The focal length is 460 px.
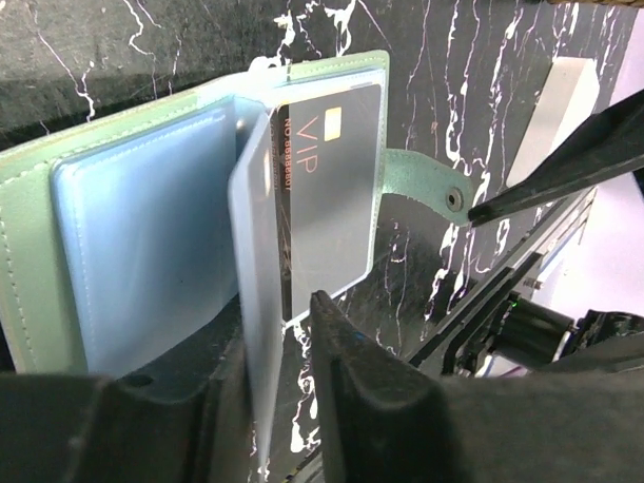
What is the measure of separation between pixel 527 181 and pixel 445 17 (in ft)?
0.384

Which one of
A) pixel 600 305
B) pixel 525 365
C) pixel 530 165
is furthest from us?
pixel 600 305

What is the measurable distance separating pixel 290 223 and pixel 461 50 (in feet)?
0.465

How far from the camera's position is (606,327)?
40.8 centimetres

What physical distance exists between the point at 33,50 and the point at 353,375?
0.093 meters

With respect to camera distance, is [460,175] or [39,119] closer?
[39,119]

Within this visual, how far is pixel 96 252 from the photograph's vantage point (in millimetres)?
99

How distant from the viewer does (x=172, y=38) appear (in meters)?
0.115

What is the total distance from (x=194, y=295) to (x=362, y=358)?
0.062 metres

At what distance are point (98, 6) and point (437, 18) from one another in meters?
0.156

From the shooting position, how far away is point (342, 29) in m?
0.162

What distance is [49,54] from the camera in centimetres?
9.4

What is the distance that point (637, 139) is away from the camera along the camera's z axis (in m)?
0.122

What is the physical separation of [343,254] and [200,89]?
96 millimetres

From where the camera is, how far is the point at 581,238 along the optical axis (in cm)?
67.7

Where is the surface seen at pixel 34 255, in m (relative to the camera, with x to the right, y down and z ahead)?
(-0.061, 0.003, 0.092)

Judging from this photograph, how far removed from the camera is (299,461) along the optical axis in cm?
25.3

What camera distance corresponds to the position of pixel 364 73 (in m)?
0.169

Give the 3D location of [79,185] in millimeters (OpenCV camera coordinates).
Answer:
(-50, -12, 91)

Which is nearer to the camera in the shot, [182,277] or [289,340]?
[182,277]

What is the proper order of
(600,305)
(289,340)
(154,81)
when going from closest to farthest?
1. (154,81)
2. (289,340)
3. (600,305)

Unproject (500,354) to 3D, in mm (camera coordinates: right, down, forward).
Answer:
(175, 112, 461)

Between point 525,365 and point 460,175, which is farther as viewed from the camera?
point 525,365
